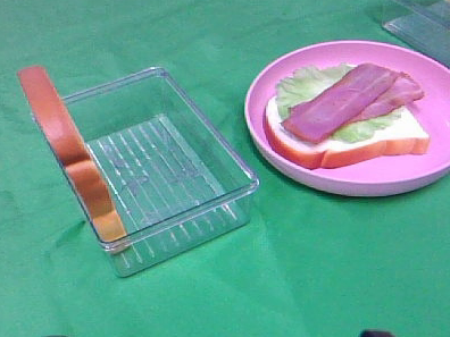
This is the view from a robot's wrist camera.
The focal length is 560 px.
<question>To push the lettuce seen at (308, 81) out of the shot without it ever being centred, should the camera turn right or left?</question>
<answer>left</answer>
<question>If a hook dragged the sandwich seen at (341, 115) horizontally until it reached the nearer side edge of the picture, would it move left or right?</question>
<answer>right</answer>
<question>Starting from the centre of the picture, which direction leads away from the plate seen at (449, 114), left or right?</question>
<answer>left</answer>
